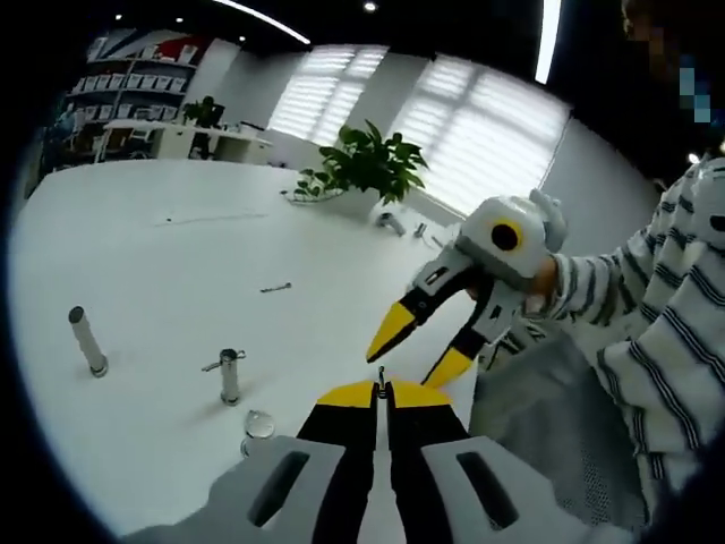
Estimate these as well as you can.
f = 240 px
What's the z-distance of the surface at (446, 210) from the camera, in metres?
The depth is 2.273 m.
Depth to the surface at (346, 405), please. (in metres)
The depth is 0.086 m.
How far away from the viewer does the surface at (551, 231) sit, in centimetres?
Close to 15.5 cm.
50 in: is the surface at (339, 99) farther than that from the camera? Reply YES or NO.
YES
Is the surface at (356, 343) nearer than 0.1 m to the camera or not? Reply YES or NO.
NO
